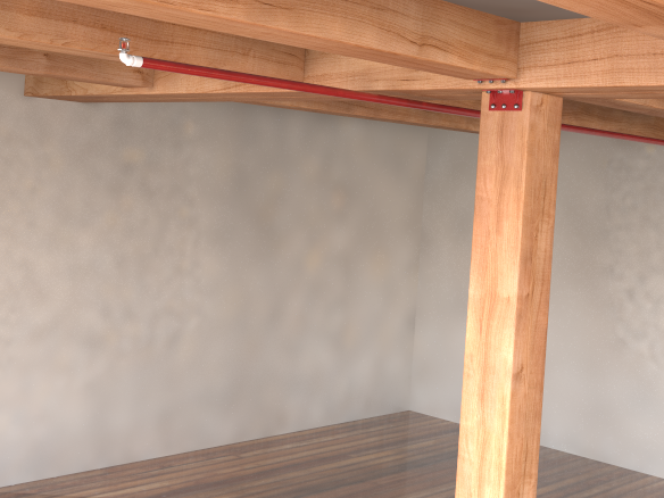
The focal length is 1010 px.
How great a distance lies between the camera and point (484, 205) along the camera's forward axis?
16.2ft

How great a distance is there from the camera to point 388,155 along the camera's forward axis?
36.1 ft

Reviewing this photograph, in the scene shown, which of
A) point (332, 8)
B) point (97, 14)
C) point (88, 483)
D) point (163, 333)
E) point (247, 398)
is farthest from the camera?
point (247, 398)

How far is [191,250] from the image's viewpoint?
364 inches

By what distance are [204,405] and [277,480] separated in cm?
119

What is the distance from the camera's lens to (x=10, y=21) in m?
4.44

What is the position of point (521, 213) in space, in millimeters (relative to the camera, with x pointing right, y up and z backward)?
(906, 171, -4783)

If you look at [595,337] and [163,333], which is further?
[595,337]

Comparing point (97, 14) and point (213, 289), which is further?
point (213, 289)

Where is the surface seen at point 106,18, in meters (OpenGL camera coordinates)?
(-1.07, 1.09, -4.76)

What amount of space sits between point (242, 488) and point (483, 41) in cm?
517

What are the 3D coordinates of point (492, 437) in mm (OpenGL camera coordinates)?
(781, -909, -4915)

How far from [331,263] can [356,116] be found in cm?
256

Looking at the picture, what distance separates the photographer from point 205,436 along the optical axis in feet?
31.5

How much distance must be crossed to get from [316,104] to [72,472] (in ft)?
12.2

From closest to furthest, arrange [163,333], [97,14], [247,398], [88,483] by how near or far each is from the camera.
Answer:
1. [97,14]
2. [88,483]
3. [163,333]
4. [247,398]

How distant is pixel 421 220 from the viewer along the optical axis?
37.7 ft

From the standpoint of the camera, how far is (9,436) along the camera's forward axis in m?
8.20

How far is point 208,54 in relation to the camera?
5.20m

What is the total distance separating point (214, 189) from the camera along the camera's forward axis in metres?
9.37

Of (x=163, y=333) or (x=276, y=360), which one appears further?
(x=276, y=360)

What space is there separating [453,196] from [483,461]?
6464 mm

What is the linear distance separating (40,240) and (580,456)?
558cm
